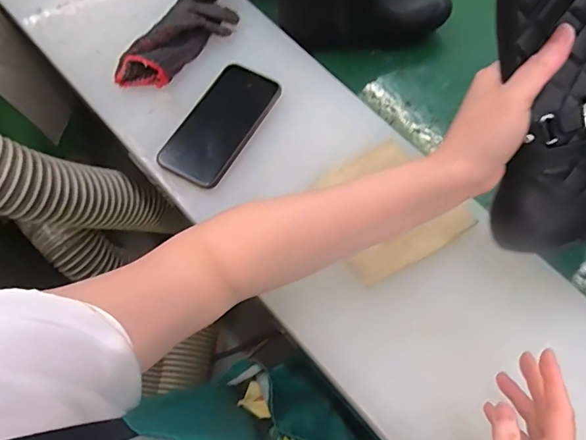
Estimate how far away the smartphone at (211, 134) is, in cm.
50.3
